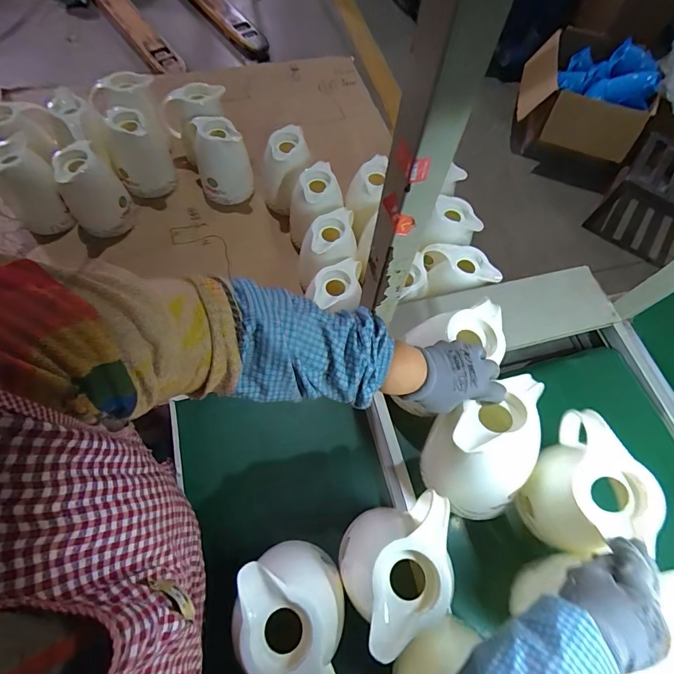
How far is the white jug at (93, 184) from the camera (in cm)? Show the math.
Edges: (63, 148), (121, 235)
True size ≈ 26.7 cm
Size in pixels = √((121 − 63)² + (235 − 148)²) = 105 px
Focal length ≈ 380 px
Depth = focal length × true size ÷ size in pixels = 380 × 26.7 ÷ 105 = 96.6 cm
